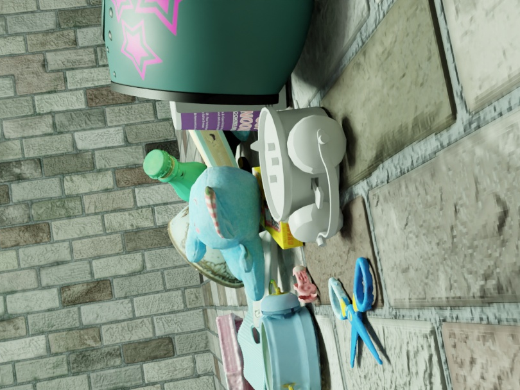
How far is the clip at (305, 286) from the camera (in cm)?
66.9
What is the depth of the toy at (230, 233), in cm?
76.1
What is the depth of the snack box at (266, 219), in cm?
73.7
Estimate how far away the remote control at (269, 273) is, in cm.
81.7
